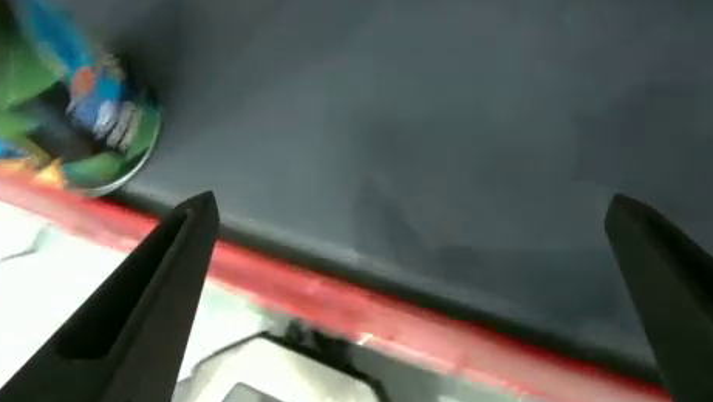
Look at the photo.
Measured from the camera, pixel (296,74) is 20.5 cm away.
Of pixel (259,59) and pixel (517,229), the one nearer the lens is pixel (517,229).
Along the camera's viewing axis, pixel (602,334) is 16.1 cm out.
The estimated distance from pixel (602,334) to pixel (503,291) is 3.4 cm.
The z-distance from the camera to pixel (603,149) is 17.4 cm.
